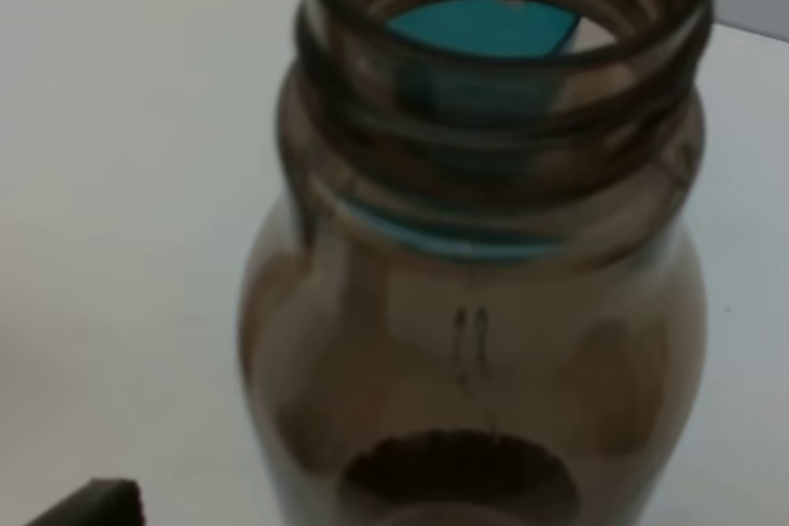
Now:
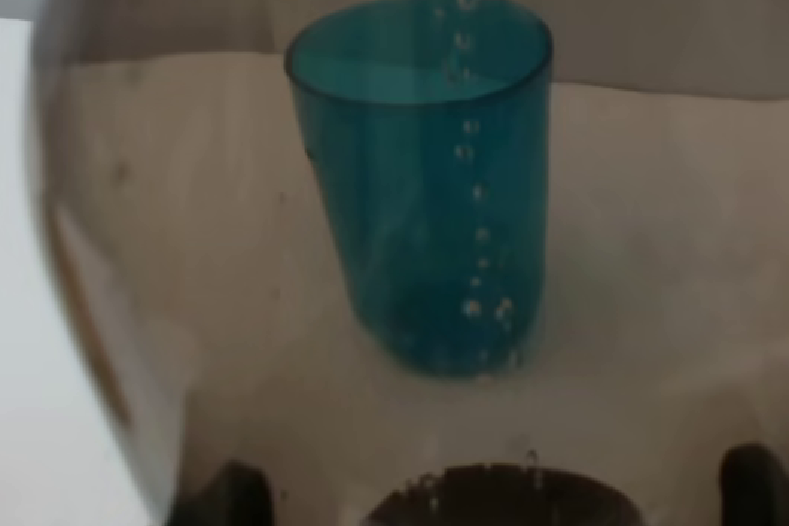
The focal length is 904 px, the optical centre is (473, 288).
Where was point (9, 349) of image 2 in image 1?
[59, 201]
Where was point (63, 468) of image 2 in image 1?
[110, 312]
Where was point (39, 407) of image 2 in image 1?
[87, 257]
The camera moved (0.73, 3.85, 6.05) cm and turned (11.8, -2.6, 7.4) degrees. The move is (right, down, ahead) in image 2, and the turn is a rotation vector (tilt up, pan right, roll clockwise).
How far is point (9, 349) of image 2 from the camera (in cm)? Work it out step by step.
Match in image 1: (59, 201)
Lens distortion: small
Without the rotation = (59, 201) rotated by (-11.8, 2.6, -7.4) degrees = (109, 438)
Shift in x = 109 − 9 = 100 px
Pixels from centre = 109 − 473 = -364 px
Depth = (focal length × move right − pixels from centre × move ahead) / shift = (904 × 0.73 − (-364) × 6.05) / 100 = (659.92 − (-2202.2)) / 100 = 2862.12 / 100 = 28.6 cm
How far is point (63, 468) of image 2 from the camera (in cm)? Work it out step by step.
Match in image 1: (110, 312)
Lens distortion: small
Without the rotation = (110, 312) rotated by (-11.8, 2.6, -7.4) degrees = (164, 545)
Shift in x = 164 − 63 = 101 px
Pixels from centre = 164 − 473 = -309 px
Depth = (focal length × move right − pixels from centre × move ahead) / shift = (904 × 0.73 − (-309) × 6.05) / 101 = (659.92 − (-1869.45)) / 101 = 2529.37 / 101 = 25.0 cm
